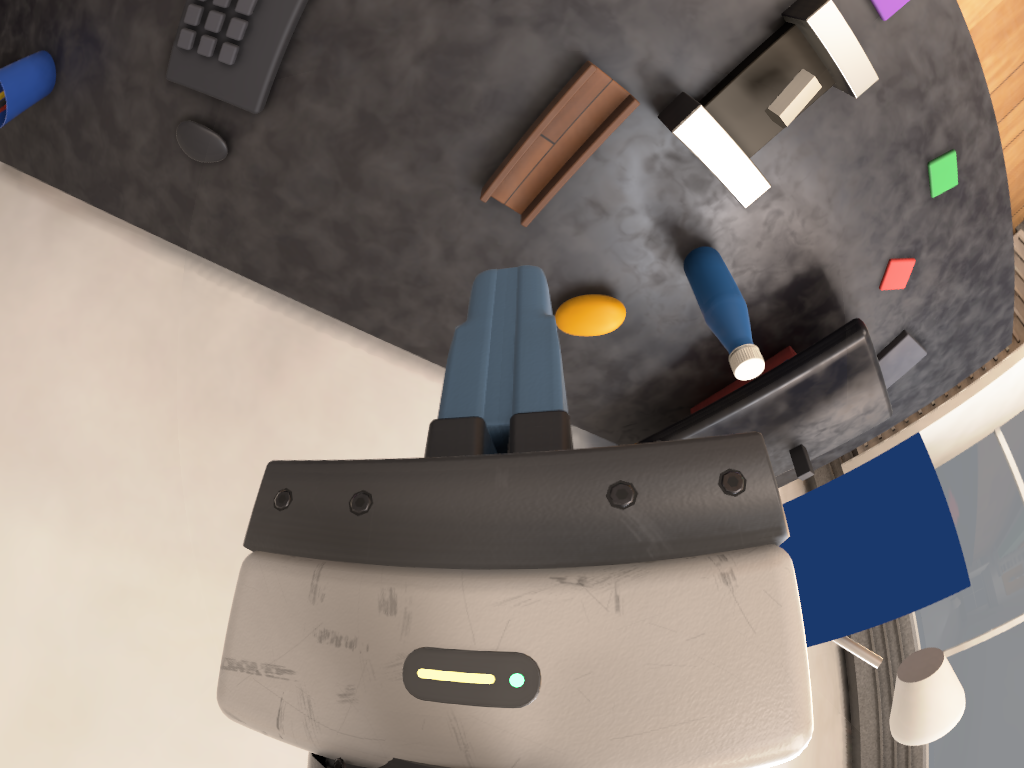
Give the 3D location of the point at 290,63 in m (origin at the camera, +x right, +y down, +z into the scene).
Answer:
(-0.222, -0.321, 0.301)

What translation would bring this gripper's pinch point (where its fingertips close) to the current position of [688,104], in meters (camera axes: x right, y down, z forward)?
(0.159, -0.234, 0.178)

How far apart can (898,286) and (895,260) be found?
59mm

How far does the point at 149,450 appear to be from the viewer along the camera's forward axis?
0.376 metres

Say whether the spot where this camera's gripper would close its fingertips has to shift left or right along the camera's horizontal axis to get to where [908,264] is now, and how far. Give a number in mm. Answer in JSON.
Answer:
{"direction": "right", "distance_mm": 593}

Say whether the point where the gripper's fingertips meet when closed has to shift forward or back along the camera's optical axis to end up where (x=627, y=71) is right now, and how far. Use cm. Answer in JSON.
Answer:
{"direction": "forward", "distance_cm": 18.8}

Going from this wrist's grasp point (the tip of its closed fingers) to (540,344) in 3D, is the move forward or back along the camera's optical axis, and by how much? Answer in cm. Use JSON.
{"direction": "back", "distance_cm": 3.7}

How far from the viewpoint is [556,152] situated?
1.270 ft

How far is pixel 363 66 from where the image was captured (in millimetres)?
315

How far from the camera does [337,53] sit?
301 mm

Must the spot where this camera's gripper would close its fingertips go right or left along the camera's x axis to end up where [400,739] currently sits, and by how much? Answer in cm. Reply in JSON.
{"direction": "left", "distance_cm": 1.7}

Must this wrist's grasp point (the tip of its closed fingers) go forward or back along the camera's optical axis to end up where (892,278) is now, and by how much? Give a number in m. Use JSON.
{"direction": "forward", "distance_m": 0.321}

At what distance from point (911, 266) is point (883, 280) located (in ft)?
0.192

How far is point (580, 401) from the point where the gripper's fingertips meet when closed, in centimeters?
60.7

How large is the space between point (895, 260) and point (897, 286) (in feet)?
0.189

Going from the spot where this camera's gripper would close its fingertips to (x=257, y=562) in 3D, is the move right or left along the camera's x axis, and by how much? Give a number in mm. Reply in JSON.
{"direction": "left", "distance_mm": 48}

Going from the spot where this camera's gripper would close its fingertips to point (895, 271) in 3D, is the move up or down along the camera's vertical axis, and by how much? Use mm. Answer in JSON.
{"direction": "up", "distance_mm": 148}

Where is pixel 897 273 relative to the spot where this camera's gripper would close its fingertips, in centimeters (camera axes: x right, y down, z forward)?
(58.0, -14.6, 31.3)

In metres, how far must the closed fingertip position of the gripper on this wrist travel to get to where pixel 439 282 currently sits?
0.429

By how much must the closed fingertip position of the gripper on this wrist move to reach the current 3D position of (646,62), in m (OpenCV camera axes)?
(0.124, -0.282, 0.178)
